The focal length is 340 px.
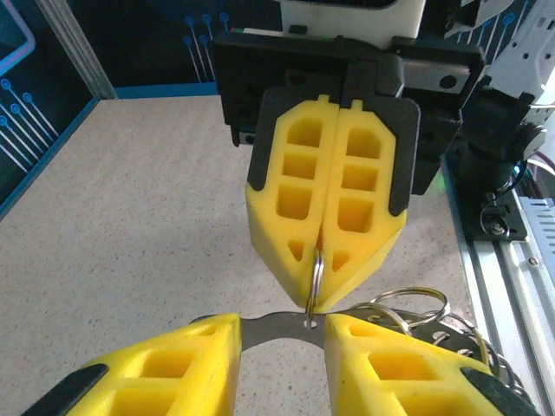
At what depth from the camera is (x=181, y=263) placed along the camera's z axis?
1.500ft

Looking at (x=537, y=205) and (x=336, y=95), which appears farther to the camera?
(x=537, y=205)

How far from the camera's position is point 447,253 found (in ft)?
1.354

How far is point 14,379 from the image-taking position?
385 millimetres

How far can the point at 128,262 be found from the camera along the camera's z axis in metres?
0.471

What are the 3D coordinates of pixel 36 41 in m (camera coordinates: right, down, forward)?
(-0.479, -0.331, 0.665)

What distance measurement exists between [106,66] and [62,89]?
4.57 inches

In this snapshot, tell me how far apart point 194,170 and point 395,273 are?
0.361 m

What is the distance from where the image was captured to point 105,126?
27.74 inches

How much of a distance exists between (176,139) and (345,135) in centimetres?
58.5

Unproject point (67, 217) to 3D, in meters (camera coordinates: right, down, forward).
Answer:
(-0.342, 0.016, 0.545)

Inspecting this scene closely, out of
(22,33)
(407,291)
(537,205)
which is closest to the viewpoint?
(407,291)

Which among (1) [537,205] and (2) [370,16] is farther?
(1) [537,205]

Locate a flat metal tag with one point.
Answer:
(276, 330)

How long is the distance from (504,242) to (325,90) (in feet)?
1.330

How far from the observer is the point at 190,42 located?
0.713m

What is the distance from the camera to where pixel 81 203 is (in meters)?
0.562

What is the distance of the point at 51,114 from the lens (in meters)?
0.705
